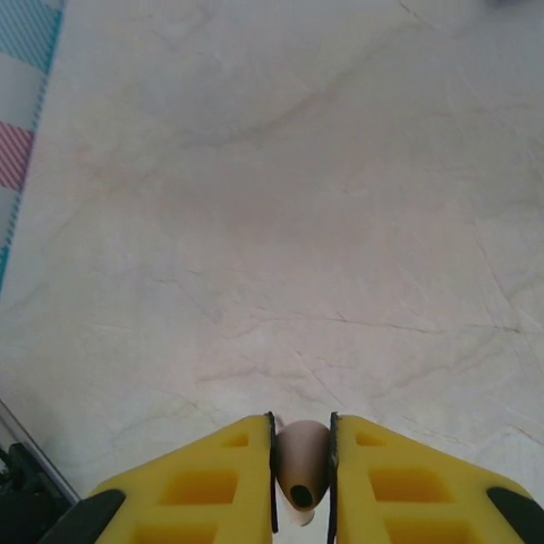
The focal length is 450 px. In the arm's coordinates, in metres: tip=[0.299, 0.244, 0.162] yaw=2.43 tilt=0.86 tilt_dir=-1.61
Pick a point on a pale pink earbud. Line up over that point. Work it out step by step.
Pale pink earbud: at (302, 459)
Going straight down, the gripper lands at: (303, 441)
Gap right in the picture ~ 0.003 m
Gap up in the picture ~ -0.002 m
Picture right, in the arm's axes = (cos(yaw), sin(yaw)) = (cos(2.43), sin(2.43)) = (-0.757, 0.653)
Picture up, in the arm's axes = (-sin(yaw), cos(yaw)) = (-0.653, -0.757)
Move = gap right * picture right + gap up * picture up = 0.003 * (-0.757, 0.653) + (-0.002) * (-0.653, -0.757) = (-0.001, 0.003) m
New position = tip + move = (0.299, 0.244) + (-0.001, 0.003) = (0.298, 0.247) m
Length of the move = sqrt((-0.001)**2 + 0.003**2) = 0.003 m
Lined up to begin with (within 0.02 m)? 0.003 < 0.02, so yes
